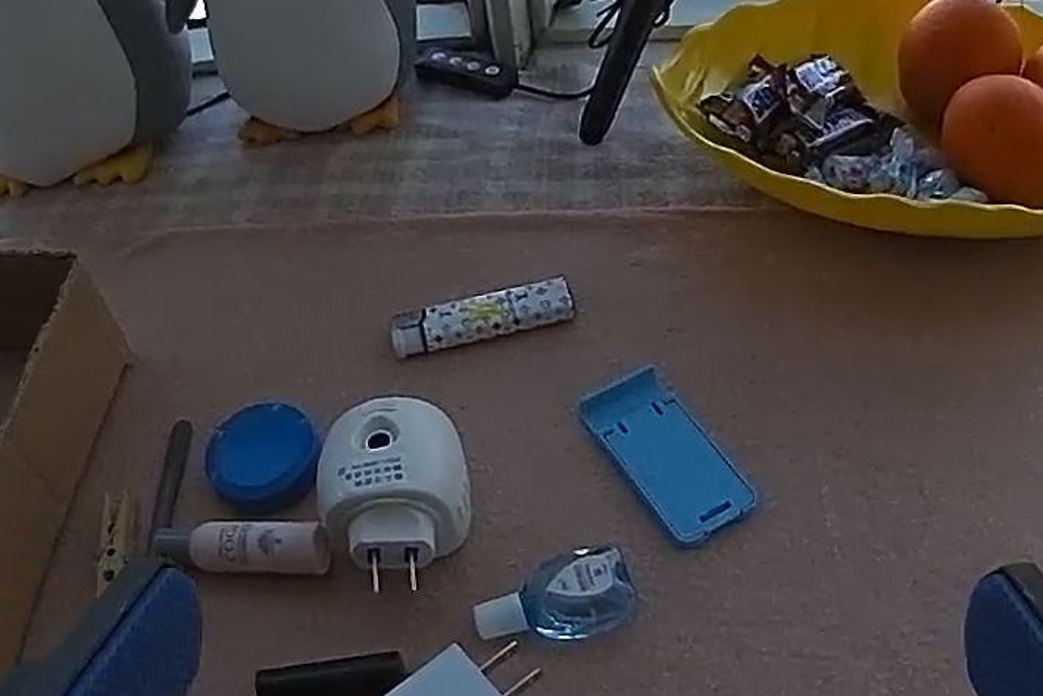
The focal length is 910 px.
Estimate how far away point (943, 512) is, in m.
0.32
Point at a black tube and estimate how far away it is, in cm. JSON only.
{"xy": [328, 683], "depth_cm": 27.9}
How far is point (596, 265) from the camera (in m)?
0.43
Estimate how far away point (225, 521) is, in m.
0.34
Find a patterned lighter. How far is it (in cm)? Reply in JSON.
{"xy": [486, 315], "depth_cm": 40.0}
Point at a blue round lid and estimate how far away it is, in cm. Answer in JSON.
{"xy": [262, 455], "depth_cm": 35.0}
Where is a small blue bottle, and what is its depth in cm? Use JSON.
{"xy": [578, 592], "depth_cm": 29.5}
